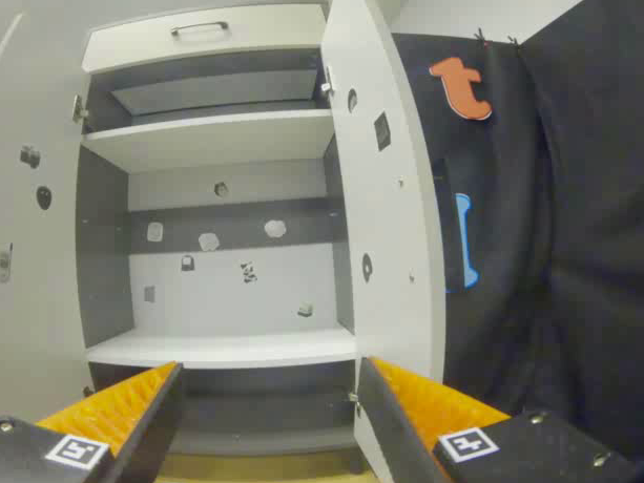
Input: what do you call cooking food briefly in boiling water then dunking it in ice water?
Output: blanching
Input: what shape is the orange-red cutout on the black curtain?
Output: It's shaped like a lowercase letter t.
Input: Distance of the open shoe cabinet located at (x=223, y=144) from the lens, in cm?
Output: Approx. 65.8 centimetres.
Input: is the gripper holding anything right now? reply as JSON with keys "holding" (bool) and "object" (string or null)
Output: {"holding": false, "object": null}
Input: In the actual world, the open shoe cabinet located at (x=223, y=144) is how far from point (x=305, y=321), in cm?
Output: Approx. 50.1 centimetres.
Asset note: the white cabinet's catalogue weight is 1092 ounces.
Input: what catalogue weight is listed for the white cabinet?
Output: 1092 ounces
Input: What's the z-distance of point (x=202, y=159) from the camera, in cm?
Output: Approx. 73.1 centimetres.
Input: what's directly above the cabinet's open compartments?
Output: a white drawer with a handle
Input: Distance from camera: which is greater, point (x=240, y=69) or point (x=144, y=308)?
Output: Point (x=144, y=308).
